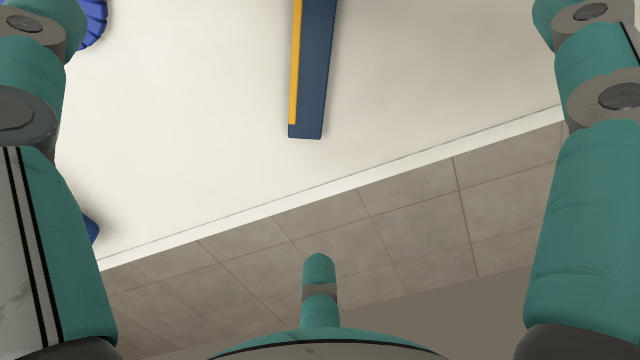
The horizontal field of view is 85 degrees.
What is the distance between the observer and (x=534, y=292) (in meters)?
0.066

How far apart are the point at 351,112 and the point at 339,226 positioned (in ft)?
3.959

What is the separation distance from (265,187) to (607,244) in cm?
29.4

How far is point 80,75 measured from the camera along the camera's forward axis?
257mm

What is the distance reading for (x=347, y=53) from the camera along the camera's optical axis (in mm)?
254

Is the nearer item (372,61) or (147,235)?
(372,61)

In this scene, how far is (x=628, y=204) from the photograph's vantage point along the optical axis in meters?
0.064

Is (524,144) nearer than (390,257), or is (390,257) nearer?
(524,144)

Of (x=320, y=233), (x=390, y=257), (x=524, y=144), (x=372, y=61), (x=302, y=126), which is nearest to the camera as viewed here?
(x=372, y=61)

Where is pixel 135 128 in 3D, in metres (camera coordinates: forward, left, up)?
(0.289, 0.152, 0.042)

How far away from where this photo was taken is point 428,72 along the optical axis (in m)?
0.265

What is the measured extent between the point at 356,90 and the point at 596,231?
0.226m

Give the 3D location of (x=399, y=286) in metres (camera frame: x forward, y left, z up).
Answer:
(1.786, -0.405, -0.542)

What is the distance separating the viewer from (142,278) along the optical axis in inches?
65.41

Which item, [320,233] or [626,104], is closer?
[626,104]

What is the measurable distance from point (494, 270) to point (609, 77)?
187.5cm

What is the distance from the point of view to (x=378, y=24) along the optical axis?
0.791ft

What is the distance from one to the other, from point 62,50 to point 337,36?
0.579 ft

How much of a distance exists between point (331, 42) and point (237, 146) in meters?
0.121

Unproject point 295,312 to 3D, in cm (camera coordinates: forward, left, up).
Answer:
(192.2, 13.4, -72.6)

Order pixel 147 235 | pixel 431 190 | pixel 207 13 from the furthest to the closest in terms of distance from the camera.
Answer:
1. pixel 431 190
2. pixel 147 235
3. pixel 207 13

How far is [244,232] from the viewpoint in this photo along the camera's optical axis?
4.821 feet

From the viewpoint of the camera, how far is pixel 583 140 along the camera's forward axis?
0.078 m
